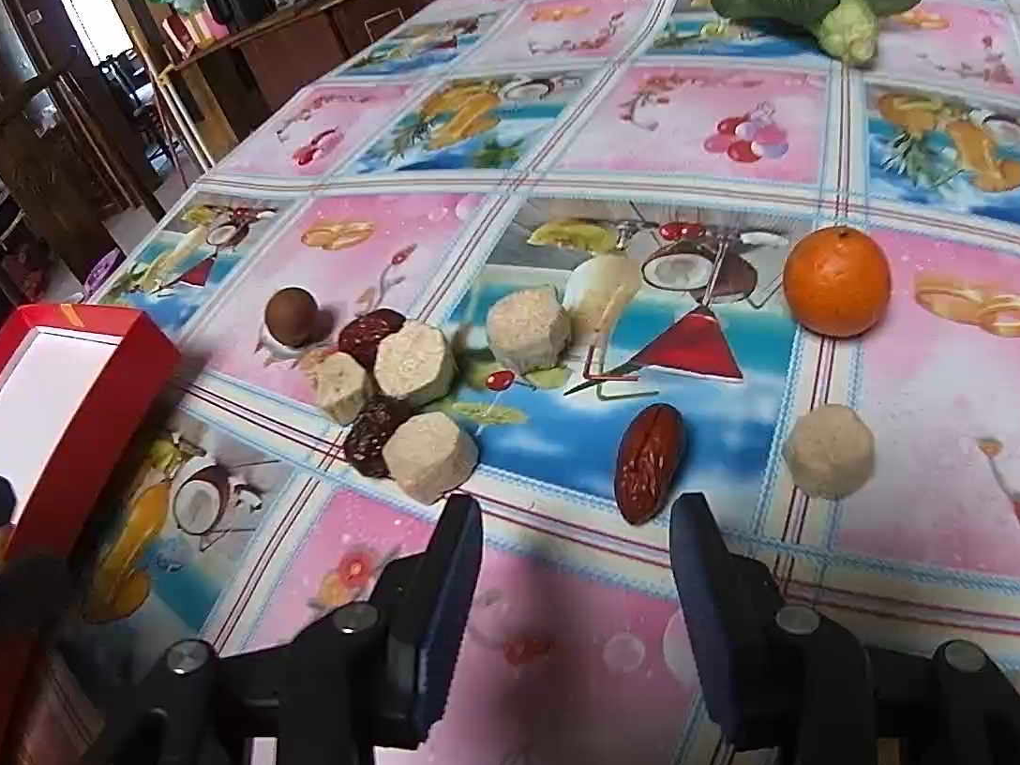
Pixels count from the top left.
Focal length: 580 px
<question>How much is the width of the date @ (653, 441) (centimeters)?</question>
<answer>For the date @ (653, 441), the width is 1.5 centimeters.</answer>
<question>i need the depth for the date @ (653, 441)
In centimeters, please.</question>
<answer>Looking through the camera, the date @ (653, 441) is about 14.3 centimeters away.</answer>
<question>Please give distance of the orange @ (836, 284) from the date @ (653, 441). In centimeters, please.</question>
<answer>The vector from the orange @ (836, 284) to the date @ (653, 441) has a length of 6.8 centimeters.</answer>
<question>How much does the date @ (653, 441) measure along its longest side (centimeters)?</question>
<answer>Taking its longest dimension, the date @ (653, 441) measures about 3.2 centimeters.</answer>
